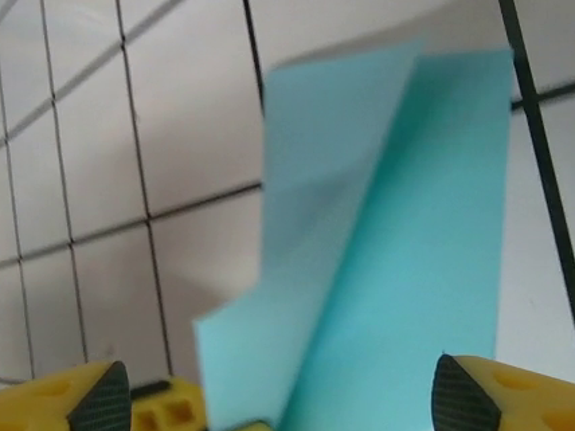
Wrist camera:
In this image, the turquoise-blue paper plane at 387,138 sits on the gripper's right.
